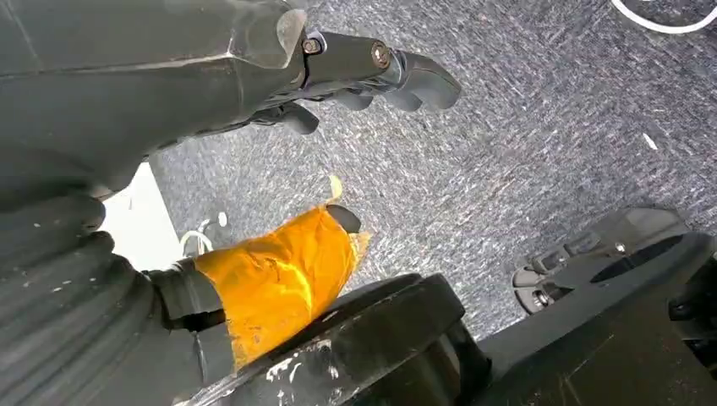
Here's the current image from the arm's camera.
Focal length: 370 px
camera range to point column 473, row 266:
654 mm
front-most of point column 273, row 375, point column 621, row 188:
point column 273, row 375
point column 715, row 113 camera distance:
453 mm
point column 626, row 143 depth value:
509 mm
point column 380, row 318 vs point column 450, row 40 nearer:
point column 380, row 318
3D distance between point column 450, row 40 and point column 380, row 318:
665 mm
